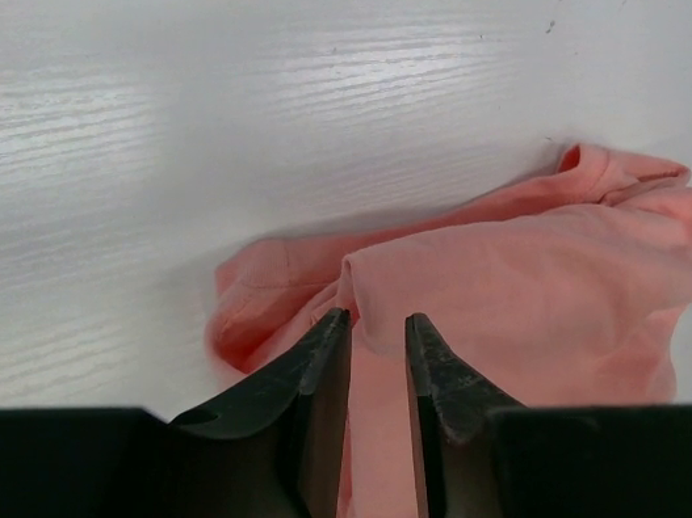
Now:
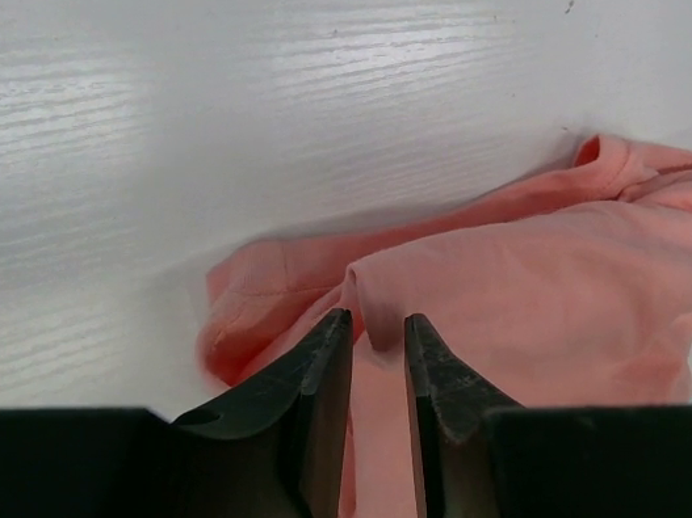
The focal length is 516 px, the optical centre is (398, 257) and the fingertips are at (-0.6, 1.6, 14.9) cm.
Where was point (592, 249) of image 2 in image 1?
[572, 247]
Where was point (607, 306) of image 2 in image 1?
[585, 300]
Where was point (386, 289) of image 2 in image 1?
[380, 281]
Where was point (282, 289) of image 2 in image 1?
[285, 283]
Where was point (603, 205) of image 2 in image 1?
[583, 207]
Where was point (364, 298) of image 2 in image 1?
[359, 288]
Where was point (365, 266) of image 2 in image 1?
[361, 259]
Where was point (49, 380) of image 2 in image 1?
[69, 367]
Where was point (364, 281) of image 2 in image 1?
[359, 272]
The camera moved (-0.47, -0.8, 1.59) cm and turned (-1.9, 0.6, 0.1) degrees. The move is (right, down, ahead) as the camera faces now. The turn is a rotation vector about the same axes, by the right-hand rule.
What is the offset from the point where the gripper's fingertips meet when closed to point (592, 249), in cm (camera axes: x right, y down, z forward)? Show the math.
Same point in image 1: (572, 247)
Lens distortion: small
Without the rotation = (572, 247) rotated by (1.9, -0.6, -0.1) degrees = (566, 230)
Parallax in x = 566 - 592 = -26 px
Pixels from centre = 566 - 398 = 168 px
Depth = (focal length · move right - pixels from centre · move ahead) / parallax = (516 · (-0.47) - 168 · 1.59) / (-26) = (-242.52 - 267.12) / (-26) = -509.64 / (-26) = 19.6 cm
Right of the camera = (x - centre x) · depth / focal length = (592 - 398) · 19.6 / 516 = 7.4 cm
Down from the camera = (y - centre y) · depth / focal length = (249 - 257) · 19.6 / 516 = -0.3 cm
From the fingertips = (right, down, depth) - fingertips = (7.4, -0.3, 19.6) - (-0.6, 1.6, 14.9) = (8.0, -1.9, 4.7) cm
Is that point where the fingertips would close? no
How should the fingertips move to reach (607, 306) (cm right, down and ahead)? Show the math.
Same point in image 1: (585, 300)
Lens distortion: small
Without the rotation = (585, 300) rotated by (1.9, -0.6, -0.1) degrees = (579, 282)
Parallax in x = 579 - 607 = -28 px
Pixels from centre = 579 - 398 = 181 px
Depth = (focal length · move right - pixels from centre · move ahead) / parallax = (516 · (-0.47) - 181 · 1.59) / (-28) = (-242.52 - 287.79) / (-28) = -530.31 / (-28) = 18.9 cm
Right of the camera = (x - centre x) · depth / focal length = (607 - 398) · 18.9 / 516 = 7.7 cm
Down from the camera = (y - centre y) · depth / focal length = (306 - 257) · 18.9 / 516 = 1.8 cm
From the fingertips = (right, down, depth) - fingertips = (7.7, 1.8, 18.9) - (-0.6, 1.6, 14.9) = (8.3, 0.2, 4.0) cm
Is that point where the fingertips would close? no
